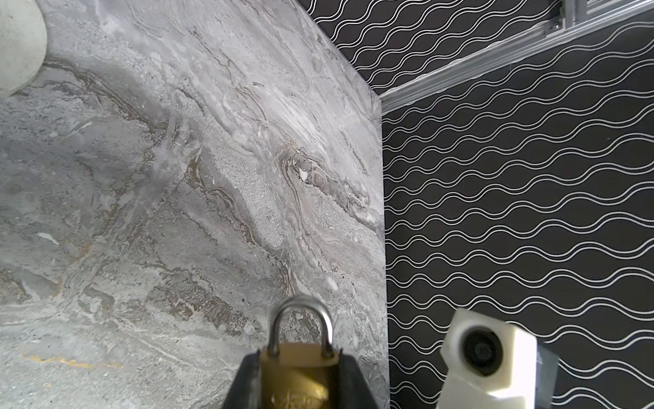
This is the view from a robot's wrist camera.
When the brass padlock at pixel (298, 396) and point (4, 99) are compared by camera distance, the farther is point (4, 99).
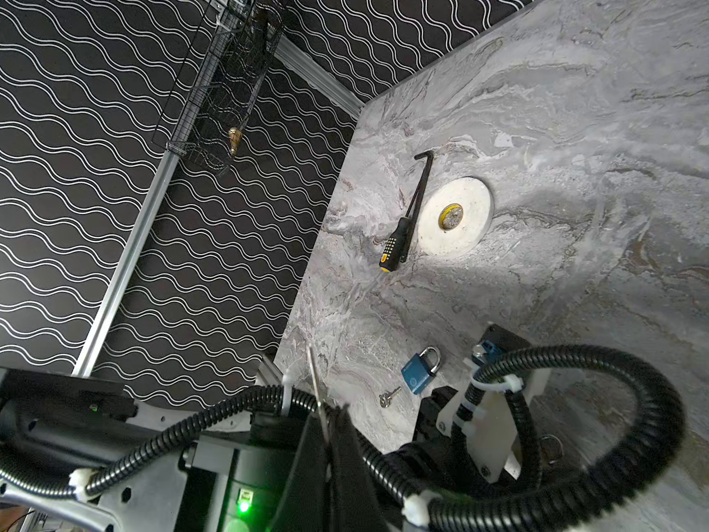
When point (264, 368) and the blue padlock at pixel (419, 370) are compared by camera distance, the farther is point (264, 368).
